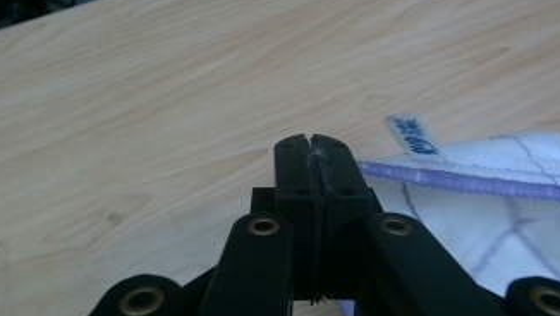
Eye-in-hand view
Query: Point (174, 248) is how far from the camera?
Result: Roughly 7.6 in.
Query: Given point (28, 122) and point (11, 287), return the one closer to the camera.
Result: Point (11, 287).
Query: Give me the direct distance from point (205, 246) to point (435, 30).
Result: Roughly 8.4 in.
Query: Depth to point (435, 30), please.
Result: Roughly 10.3 in.
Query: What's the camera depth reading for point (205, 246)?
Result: Roughly 7.6 in.
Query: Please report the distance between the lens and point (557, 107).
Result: Roughly 8.8 in.
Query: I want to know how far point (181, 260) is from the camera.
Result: Roughly 7.5 in.
